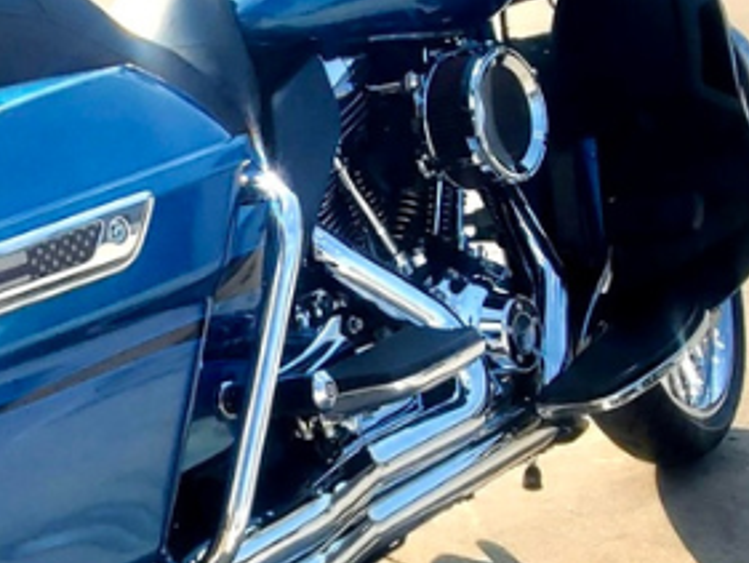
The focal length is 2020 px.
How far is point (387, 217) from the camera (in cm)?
209.6
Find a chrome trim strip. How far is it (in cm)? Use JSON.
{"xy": [257, 380], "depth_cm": 162.1}
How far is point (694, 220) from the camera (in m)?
2.278
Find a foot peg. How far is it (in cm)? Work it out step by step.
Pixel: (393, 369)
Edge pixels: (310, 398), (481, 340)
Apparent span = √((481 − 310)² + (398 − 340)²) = 181 px
True span ≈ 16.4 cm
Depth = focal length × true span ÷ apparent span = 2020 × 16.4 ÷ 181 = 183.0 cm
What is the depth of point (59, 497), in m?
1.455
